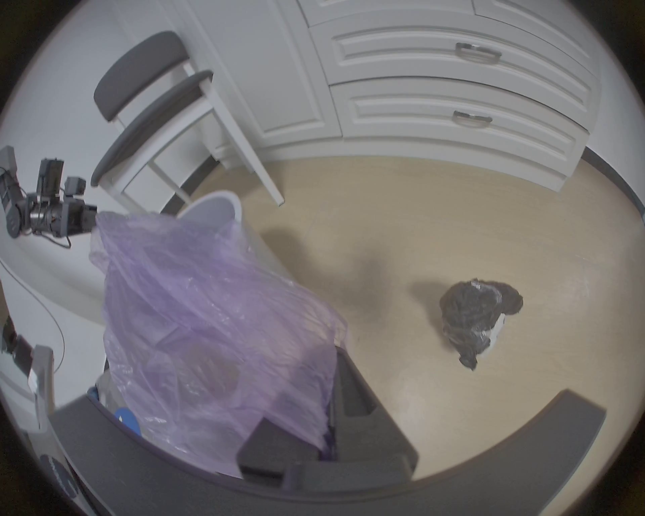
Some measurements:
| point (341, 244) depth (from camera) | 41.3 cm |
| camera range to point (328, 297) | 35.8 cm |
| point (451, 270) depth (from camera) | 30.3 cm |
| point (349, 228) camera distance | 42.8 cm |
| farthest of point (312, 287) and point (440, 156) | Point (440, 156) |
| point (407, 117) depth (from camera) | 38.1 cm |
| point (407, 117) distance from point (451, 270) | 43.6 cm |
